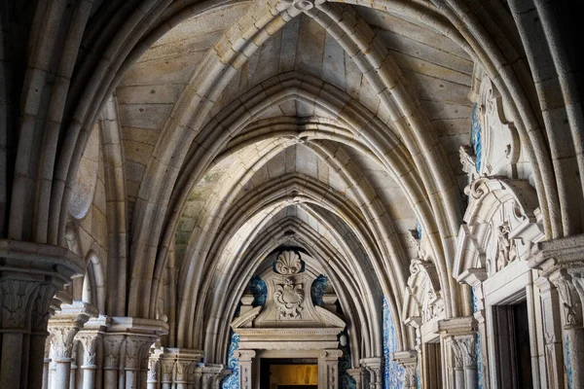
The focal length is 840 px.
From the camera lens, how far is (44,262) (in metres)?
5.34

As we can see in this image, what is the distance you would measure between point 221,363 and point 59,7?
10.9 m

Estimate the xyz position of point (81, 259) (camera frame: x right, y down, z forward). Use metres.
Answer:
(-1.45, 0.44, 5.80)

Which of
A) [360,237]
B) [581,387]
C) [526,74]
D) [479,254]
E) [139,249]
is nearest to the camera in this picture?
[581,387]

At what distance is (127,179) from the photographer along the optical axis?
8.62 metres

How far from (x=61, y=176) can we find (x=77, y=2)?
3.77 ft

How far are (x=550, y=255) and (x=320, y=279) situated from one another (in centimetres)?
1198

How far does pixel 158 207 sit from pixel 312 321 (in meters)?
8.32

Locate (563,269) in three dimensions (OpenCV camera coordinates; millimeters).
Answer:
(1579, 439, 4922)

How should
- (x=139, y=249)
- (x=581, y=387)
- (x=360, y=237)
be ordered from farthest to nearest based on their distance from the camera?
(x=360, y=237), (x=139, y=249), (x=581, y=387)

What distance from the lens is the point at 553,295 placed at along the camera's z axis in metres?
5.46

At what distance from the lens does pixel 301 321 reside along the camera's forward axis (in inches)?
650

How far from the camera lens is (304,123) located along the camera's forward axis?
1055 cm

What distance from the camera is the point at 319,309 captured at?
54.0ft

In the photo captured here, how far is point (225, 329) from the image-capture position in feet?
50.9

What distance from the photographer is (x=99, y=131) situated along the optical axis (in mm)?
8258

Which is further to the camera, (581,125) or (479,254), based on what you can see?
(479,254)

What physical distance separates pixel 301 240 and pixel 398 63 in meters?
7.85

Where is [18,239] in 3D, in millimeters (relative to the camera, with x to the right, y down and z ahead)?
(-1711, 283, 5277)

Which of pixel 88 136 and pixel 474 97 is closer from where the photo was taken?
pixel 88 136

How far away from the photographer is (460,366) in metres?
8.18

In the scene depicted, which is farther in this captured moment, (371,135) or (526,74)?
(371,135)

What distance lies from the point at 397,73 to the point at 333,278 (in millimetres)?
8267
